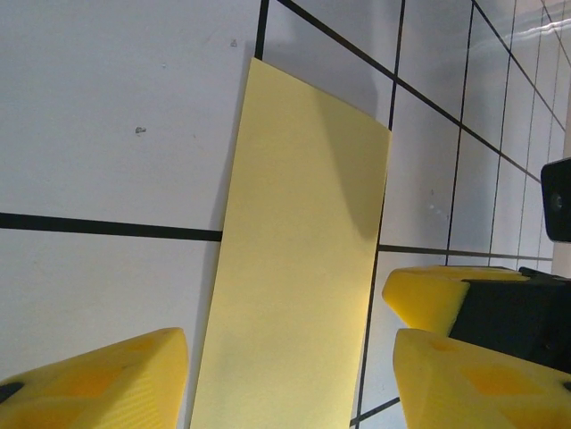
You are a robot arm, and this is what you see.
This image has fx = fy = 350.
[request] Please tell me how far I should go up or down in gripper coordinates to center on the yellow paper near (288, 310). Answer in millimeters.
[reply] down by 36
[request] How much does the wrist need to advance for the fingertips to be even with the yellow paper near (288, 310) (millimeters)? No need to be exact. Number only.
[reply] 55
